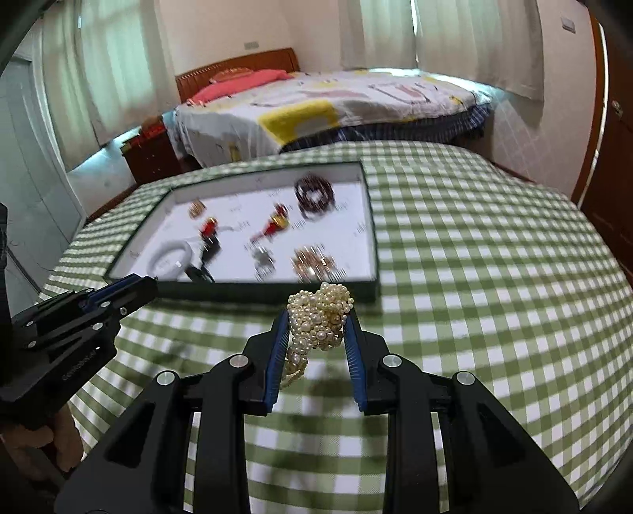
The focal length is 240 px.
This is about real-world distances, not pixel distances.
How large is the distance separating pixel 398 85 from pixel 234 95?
1.204 meters

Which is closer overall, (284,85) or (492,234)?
(492,234)

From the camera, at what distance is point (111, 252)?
1.061 ft

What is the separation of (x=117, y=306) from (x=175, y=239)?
8.42 inches

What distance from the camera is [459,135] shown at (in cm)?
100.0

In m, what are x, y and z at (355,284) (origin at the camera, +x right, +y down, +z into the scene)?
(0.028, 0.022, 0.179)

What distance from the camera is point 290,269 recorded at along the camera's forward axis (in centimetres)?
23.7

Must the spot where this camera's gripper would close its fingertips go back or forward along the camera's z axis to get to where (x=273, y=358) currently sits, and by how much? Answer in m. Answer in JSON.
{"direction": "back", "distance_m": 0.050}

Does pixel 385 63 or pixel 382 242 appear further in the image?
pixel 385 63

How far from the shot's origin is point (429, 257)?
226 millimetres

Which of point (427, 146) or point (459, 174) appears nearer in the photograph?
point (459, 174)

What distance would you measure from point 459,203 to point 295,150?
17.25 inches

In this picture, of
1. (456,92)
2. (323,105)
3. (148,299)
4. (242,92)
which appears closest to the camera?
(148,299)

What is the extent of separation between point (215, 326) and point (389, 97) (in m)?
0.903

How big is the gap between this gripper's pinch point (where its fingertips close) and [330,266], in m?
0.099

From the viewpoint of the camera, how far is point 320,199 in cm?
30.1

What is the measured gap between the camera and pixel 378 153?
0.447 metres

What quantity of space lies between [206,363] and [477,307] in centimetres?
23.9

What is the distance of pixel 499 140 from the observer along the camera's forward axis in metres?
1.098

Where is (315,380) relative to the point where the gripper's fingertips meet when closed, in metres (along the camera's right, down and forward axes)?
(-0.002, 0.054, 0.031)

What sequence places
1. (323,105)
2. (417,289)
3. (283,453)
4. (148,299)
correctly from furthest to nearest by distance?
1. (323,105)
2. (417,289)
3. (148,299)
4. (283,453)

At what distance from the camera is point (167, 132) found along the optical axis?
162.6 centimetres

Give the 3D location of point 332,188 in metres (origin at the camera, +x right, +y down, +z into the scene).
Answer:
(0.022, -0.092, 0.332)

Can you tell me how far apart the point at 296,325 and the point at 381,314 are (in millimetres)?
99

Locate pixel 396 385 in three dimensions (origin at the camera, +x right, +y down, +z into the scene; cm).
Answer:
(2.5, 4.0, 6.5)

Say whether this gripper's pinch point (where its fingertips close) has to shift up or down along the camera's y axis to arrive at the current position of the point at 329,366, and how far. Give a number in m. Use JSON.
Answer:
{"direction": "down", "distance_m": 0.045}

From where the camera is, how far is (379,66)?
4.576ft
